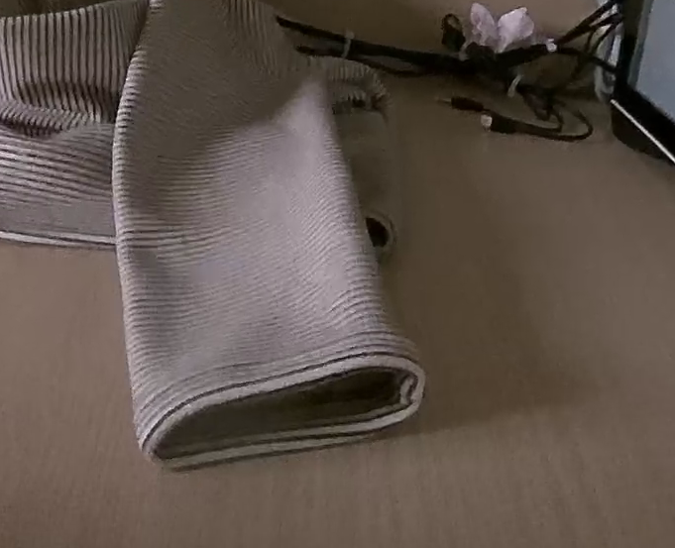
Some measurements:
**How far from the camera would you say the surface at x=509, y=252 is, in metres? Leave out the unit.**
0.341

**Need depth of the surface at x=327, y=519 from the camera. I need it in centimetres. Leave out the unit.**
19.6

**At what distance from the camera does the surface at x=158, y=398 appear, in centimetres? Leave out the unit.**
20.9

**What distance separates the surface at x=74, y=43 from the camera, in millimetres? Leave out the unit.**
347

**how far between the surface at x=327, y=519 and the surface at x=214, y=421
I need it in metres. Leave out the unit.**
0.046

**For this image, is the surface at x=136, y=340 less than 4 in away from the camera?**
No.

